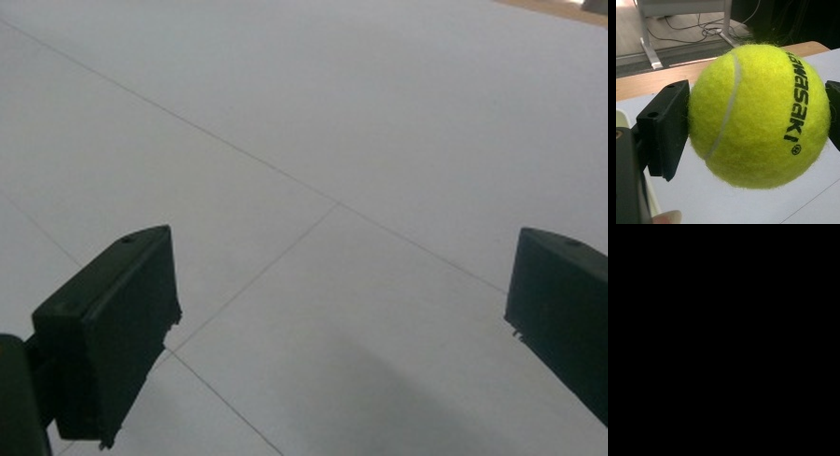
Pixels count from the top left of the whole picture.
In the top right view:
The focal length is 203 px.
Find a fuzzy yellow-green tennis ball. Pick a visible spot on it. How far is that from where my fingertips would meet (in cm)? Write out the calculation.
Where the fingertips would meet: pixel (752, 103), depth ~ 10.8 cm
Fuzzy yellow-green tennis ball: pixel (759, 114), depth ~ 6.5 cm
Forward = object depth - fingertip depth = 6.5 - 10.8 = -4.3 cm
Right of the fingertips ~ 0.0 cm
Down from the fingertips ~ 0.5 cm
Total distance = sqrt(forward**2 + right**2 + down**2) = sqrt((-4.3)**2 + 0.0**2 + 0.5**2) = 4.3 cm
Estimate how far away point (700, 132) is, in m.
0.08
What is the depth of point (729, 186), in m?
0.27
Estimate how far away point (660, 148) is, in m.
0.07
